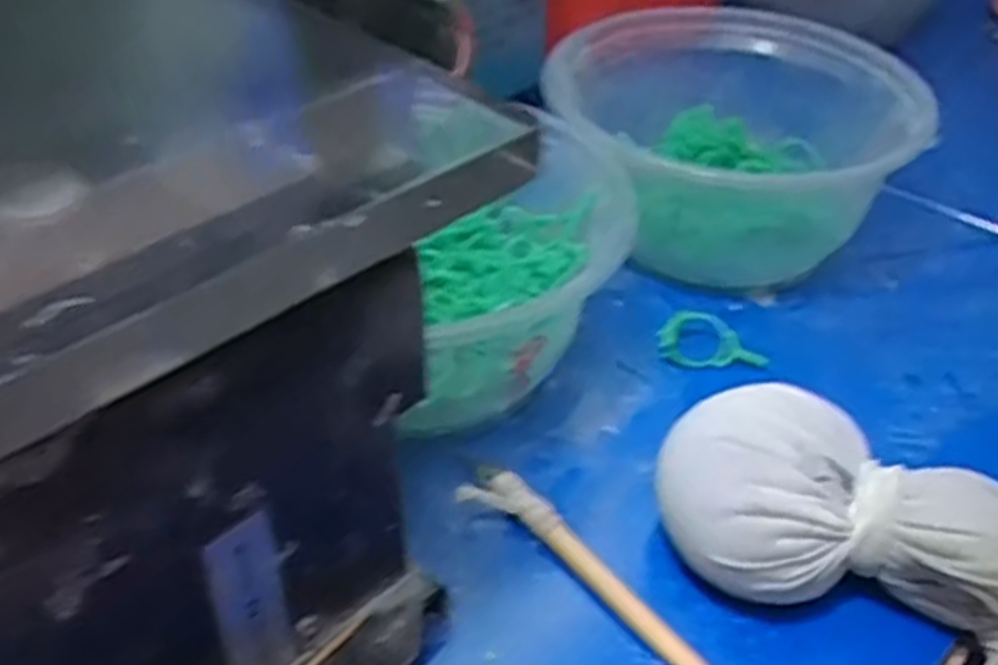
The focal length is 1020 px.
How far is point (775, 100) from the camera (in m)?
0.36
